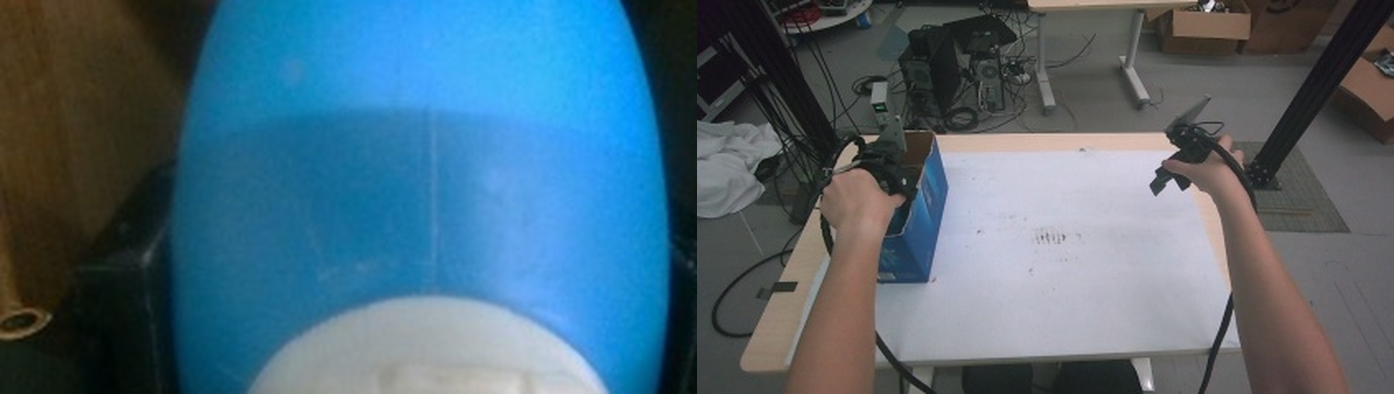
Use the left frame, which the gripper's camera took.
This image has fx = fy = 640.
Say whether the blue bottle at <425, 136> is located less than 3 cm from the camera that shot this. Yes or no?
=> no
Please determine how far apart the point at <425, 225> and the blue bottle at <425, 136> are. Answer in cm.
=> approximately 0.9 cm
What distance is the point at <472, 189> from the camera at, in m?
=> approximately 0.067 m
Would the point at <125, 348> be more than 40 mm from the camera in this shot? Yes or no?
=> yes
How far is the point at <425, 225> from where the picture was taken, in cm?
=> approximately 6.6 cm
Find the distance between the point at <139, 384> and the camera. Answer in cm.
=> approximately 7.5 cm
